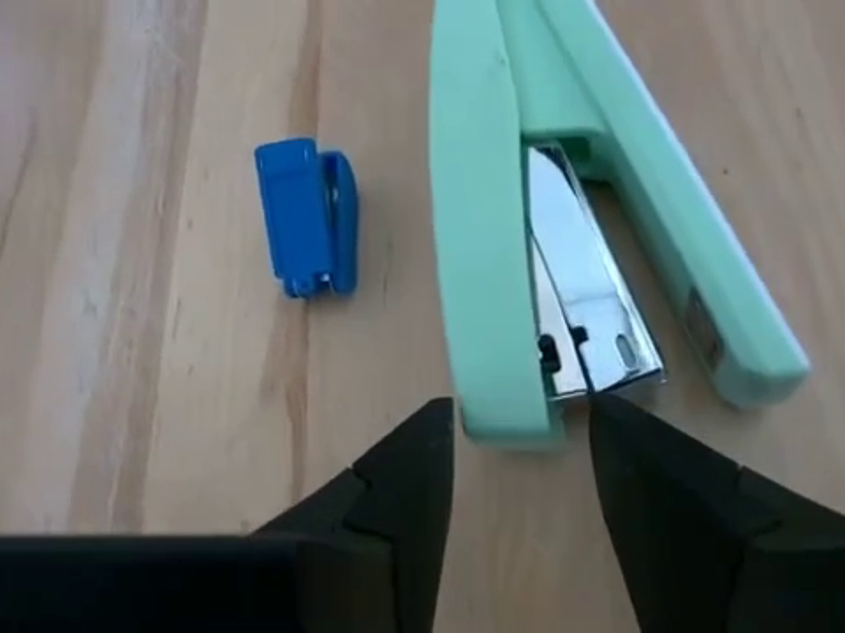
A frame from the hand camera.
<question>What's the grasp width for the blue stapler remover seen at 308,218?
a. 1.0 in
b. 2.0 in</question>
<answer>a</answer>
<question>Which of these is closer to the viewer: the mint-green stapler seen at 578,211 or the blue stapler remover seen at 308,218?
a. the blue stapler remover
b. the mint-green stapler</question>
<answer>b</answer>
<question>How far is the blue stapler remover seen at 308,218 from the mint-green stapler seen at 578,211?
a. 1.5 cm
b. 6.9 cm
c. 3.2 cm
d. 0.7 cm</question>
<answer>b</answer>
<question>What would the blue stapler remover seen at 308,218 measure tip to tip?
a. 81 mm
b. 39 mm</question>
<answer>b</answer>
